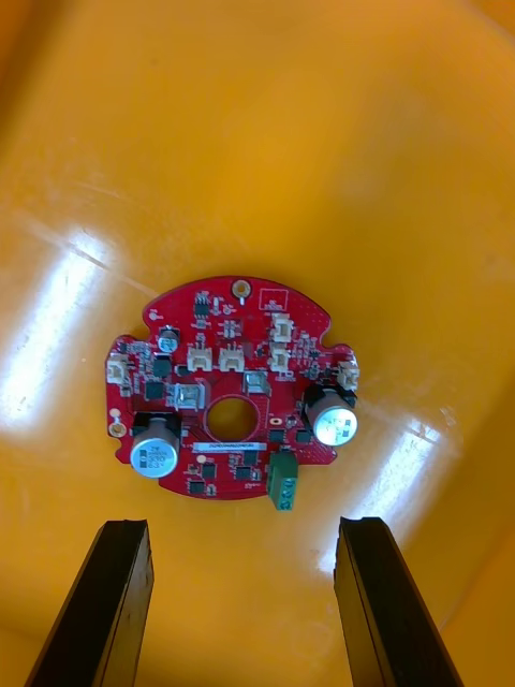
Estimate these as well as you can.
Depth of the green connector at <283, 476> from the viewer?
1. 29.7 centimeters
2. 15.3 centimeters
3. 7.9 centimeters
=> 2.
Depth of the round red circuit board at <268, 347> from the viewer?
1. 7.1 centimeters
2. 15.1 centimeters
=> 2.
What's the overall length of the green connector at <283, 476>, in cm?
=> 2.1 centimeters
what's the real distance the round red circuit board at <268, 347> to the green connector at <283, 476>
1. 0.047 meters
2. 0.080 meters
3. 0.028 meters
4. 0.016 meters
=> 1.
